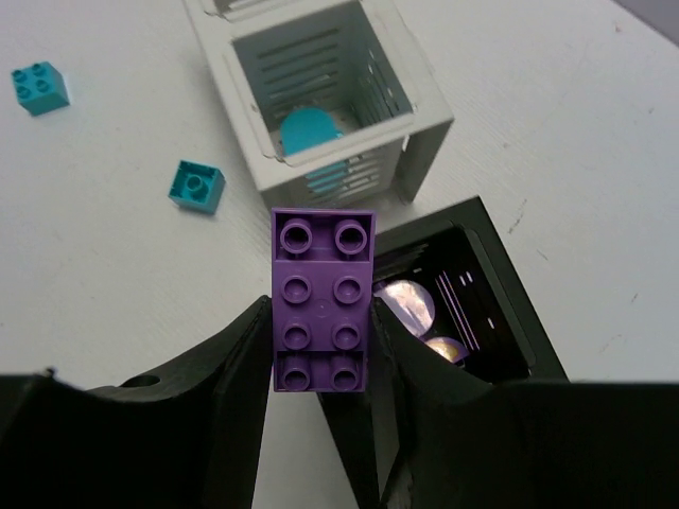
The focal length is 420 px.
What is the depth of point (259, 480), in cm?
29.5
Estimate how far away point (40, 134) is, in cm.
35.3
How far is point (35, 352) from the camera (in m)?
0.315
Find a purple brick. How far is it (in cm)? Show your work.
Pixel: (321, 264)
Edges: (323, 210), (323, 390)
Span in pixels = 390 - 210 = 180 px
Physical span ≈ 6.4 cm
Distance from the camera = focal length * physical span / span in pixels = 420 * 6.4 / 180 = 14.9 cm
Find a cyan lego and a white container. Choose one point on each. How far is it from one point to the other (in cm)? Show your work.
Cyan lego: pixel (196, 188), depth ≈ 32.9 cm
White container: pixel (343, 57), depth ≈ 26.7 cm
Gap across the image ≈ 13.7 cm
Depth gap = 32.9 - 26.7 = 6.2 cm
Distance = sqrt(gap across the image^2 + depth gap^2) = sqrt(13.7^2 + 6.2^2) = 15.0 cm
